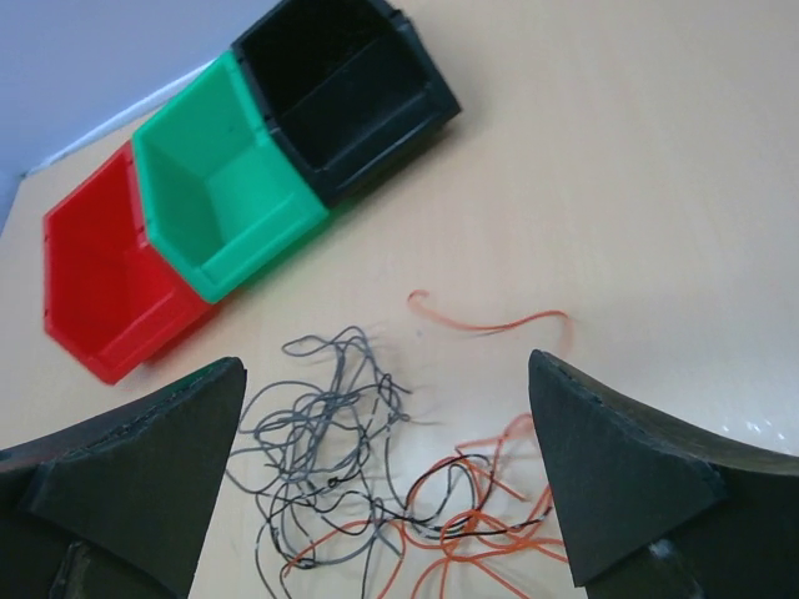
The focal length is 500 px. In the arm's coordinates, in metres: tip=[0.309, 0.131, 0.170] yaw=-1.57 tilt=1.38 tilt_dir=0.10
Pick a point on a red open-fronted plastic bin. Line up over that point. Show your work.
Red open-fronted plastic bin: at (117, 302)
Spot straight below the gripper: (522, 450)
Offset right in the image ≈ -0.359 m
Offset up in the image ≈ 0.165 m
Image right, in the arm's axes = (cos(yaw), sin(yaw)) = (cos(-1.57), sin(-1.57)) = (0.001, -1.000)
Image up, in the arm's axes = (-sin(yaw), cos(yaw)) = (1.000, 0.001)
Move = offset right * image right + offset up * image up = -0.359 * (0.001, -1.000) + 0.165 * (1.000, 0.001) = (0.165, 0.359) m
Target = tip + move = (0.309, 0.131) + (0.165, 0.359) = (0.474, 0.490) m
Distance to move = sqrt(0.165^2 + 0.359^2) = 0.395 m
Lined up before moving (within 0.02 m)? 0.395 >= 0.02, so no
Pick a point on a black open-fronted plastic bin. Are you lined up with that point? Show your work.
Black open-fronted plastic bin: at (347, 86)
Spot straight below the gripper: (522, 450)
Offset right in the image ≈ -0.114 m
Offset up in the image ≈ 0.329 m
Image right, in the arm's axes = (cos(yaw), sin(yaw)) = (cos(-1.57), sin(-1.57)) = (0.001, -1.000)
Image up, in the arm's axes = (-sin(yaw), cos(yaw)) = (1.000, 0.001)
Move = offset right * image right + offset up * image up = -0.114 * (0.001, -1.000) + 0.329 * (1.000, 0.001) = (0.329, 0.114) m
Target = tip + move = (0.309, 0.131) + (0.329, 0.114) = (0.638, 0.245) m
Distance to move = sqrt(0.329^2 + 0.114^2) = 0.348 m
Lined up (within 0.02 m)? 0.348 >= 0.02, so no
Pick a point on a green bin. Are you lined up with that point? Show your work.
Green bin: at (226, 200)
Spot straight below the gripper: (522, 450)
Offset right in the image ≈ -0.249 m
Offset up in the image ≈ 0.253 m
Image right, in the arm's axes = (cos(yaw), sin(yaw)) = (cos(-1.57), sin(-1.57)) = (0.001, -1.000)
Image up, in the arm's axes = (-sin(yaw), cos(yaw)) = (1.000, 0.001)
Move = offset right * image right + offset up * image up = -0.249 * (0.001, -1.000) + 0.253 * (1.000, 0.001) = (0.253, 0.249) m
Target = tip + move = (0.309, 0.131) + (0.253, 0.249) = (0.562, 0.380) m
Distance to move = sqrt(0.253^2 + 0.249^2) = 0.355 m
Lined up (within 0.02 m)? 0.355 >= 0.02, so no
